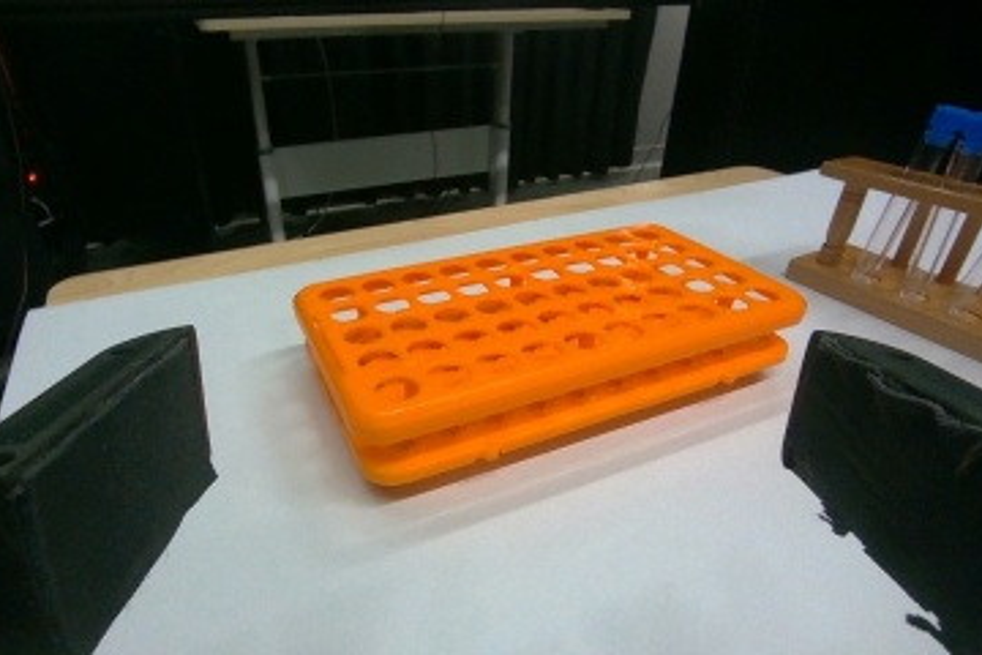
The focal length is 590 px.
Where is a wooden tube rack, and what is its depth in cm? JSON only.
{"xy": [980, 334], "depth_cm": 33.6}
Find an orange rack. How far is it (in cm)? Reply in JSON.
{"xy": [484, 350], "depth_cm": 26.2}
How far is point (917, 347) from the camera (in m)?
0.352
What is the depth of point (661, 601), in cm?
20.8
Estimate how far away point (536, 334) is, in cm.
27.3
